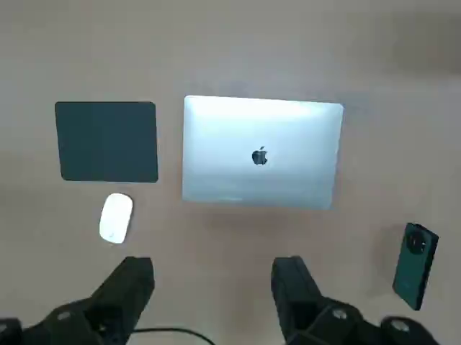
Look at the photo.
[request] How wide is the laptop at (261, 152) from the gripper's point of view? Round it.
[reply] roughly 21 centimetres
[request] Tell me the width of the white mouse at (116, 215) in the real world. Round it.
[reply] roughly 6 centimetres
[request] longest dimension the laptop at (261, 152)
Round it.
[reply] roughly 31 centimetres
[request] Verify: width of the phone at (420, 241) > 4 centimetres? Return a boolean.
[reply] true
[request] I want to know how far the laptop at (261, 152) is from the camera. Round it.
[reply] roughly 55 centimetres
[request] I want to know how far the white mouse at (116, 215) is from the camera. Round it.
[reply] roughly 58 centimetres
